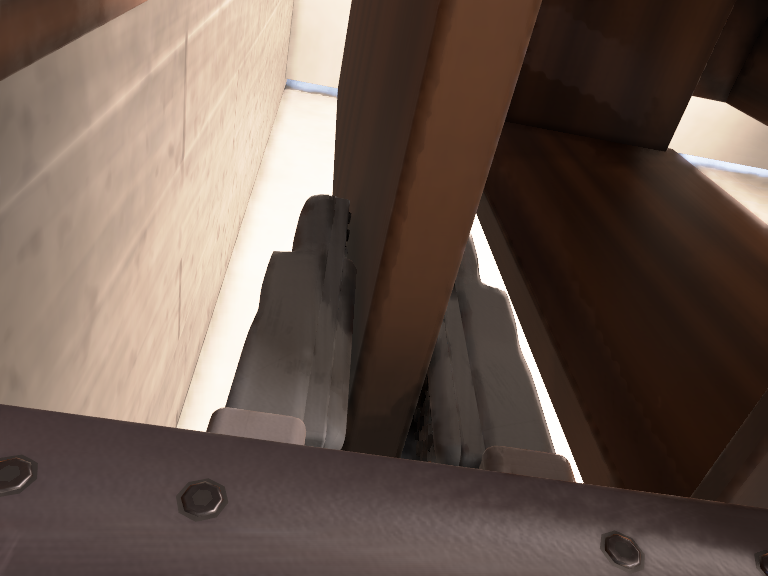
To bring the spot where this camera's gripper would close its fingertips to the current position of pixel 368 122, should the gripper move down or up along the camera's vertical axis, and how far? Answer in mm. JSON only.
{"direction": "up", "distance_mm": 31}

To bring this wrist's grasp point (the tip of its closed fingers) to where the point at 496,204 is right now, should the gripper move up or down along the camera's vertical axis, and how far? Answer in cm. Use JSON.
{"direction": "up", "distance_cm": 3.3}

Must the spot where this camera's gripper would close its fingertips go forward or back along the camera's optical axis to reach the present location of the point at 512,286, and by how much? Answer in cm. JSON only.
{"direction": "forward", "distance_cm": 10.5}

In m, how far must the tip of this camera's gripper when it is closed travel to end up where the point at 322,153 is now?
1.99

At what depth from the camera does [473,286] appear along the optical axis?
0.395 ft

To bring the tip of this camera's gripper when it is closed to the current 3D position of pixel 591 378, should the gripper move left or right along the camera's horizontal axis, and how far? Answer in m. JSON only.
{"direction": "right", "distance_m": 0.068}

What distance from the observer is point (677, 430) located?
18.4cm

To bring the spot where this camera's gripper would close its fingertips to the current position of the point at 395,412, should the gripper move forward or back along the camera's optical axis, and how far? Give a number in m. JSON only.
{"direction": "back", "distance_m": 0.048}

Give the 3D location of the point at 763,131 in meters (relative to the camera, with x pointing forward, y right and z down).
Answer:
(2.808, 1.743, -0.719)

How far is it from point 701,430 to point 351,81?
18.1 centimetres

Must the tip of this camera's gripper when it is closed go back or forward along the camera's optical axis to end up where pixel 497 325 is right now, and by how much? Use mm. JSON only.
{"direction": "back", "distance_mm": 42}

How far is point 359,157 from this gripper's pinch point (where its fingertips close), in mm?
26

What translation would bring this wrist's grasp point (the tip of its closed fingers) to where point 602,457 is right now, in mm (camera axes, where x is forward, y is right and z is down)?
(17, 62, 55)

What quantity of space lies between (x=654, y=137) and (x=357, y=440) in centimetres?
42.2

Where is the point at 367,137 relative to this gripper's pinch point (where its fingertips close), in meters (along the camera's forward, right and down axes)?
(-0.012, -0.002, -0.026)

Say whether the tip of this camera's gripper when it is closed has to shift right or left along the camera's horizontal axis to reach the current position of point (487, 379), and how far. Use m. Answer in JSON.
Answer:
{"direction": "right", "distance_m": 0.018}

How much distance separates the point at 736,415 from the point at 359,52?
0.583ft

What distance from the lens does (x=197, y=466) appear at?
0.06m

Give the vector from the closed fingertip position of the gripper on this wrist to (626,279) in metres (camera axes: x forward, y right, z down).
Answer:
(0.110, 0.106, 0.005)

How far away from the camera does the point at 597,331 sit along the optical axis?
0.22 metres
